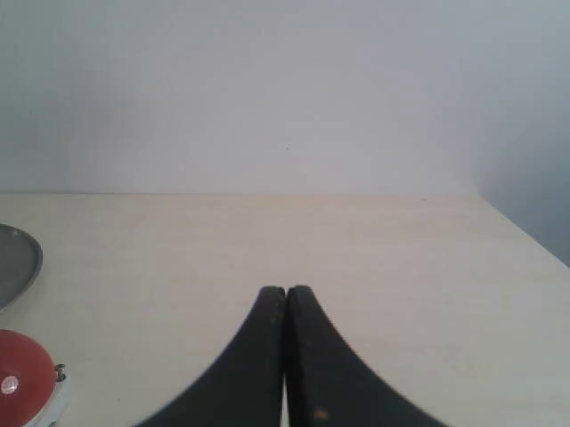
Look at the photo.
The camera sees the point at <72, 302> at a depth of 16.7 inches.
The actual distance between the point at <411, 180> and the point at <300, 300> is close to 24.6 inches.
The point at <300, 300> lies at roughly 4.2 inches from the camera.
